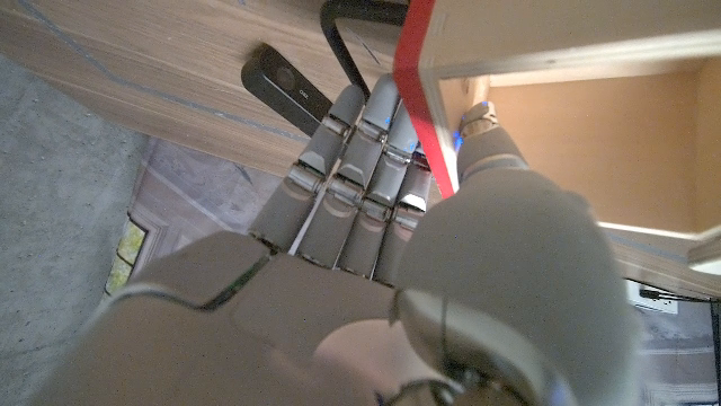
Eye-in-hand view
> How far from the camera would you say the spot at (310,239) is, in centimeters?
10.2 centimeters
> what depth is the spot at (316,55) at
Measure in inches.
8.8 inches
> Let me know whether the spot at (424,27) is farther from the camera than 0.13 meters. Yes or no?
no
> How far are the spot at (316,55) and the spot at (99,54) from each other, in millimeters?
320 millimeters
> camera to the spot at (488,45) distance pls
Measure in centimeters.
6.8 centimeters
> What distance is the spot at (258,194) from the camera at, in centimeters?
61.8 centimeters
